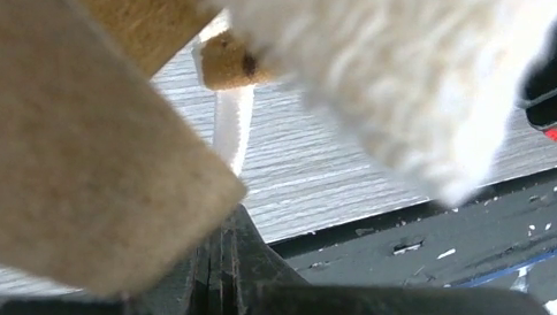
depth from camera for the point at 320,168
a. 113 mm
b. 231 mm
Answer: b
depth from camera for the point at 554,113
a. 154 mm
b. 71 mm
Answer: a
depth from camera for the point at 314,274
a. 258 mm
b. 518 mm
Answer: a
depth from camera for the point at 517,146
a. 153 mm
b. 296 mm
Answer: b
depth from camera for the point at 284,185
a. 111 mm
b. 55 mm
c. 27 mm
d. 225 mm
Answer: d
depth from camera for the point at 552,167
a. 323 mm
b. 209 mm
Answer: a
